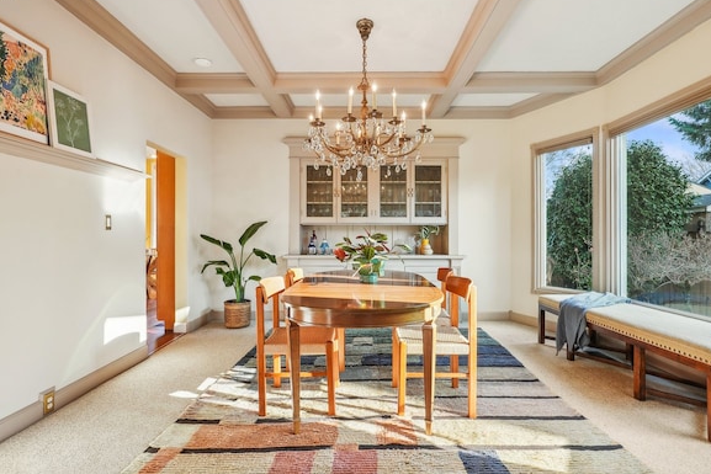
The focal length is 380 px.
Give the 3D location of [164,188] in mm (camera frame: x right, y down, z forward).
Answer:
(-2169, -542, 4282)

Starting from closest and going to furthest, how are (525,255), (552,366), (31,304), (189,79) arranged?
(31,304) → (552,366) → (189,79) → (525,255)

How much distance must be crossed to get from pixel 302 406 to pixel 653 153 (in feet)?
12.0

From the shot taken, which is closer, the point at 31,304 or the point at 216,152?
the point at 31,304

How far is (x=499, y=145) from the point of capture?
4832 mm

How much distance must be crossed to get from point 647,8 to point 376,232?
10.7ft

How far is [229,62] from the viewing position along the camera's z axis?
346cm

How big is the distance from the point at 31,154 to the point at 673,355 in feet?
12.8

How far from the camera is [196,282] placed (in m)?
4.46

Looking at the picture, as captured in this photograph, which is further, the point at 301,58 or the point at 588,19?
the point at 301,58

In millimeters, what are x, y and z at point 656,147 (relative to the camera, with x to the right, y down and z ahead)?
(2661, -793, 3351)

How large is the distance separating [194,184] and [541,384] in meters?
4.01

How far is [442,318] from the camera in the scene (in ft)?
9.27

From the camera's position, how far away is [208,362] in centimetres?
325

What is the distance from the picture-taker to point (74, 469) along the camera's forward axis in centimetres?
175

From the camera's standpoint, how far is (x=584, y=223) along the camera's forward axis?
4066 millimetres

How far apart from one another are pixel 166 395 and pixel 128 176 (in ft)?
5.52

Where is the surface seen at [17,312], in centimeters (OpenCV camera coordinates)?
(-186, 42, 206)

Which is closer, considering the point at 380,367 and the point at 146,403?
the point at 146,403

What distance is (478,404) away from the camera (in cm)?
241

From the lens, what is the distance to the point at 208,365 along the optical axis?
10.5ft

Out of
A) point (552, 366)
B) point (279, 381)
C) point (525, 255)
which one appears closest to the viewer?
point (279, 381)

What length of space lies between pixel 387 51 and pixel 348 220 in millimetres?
2066
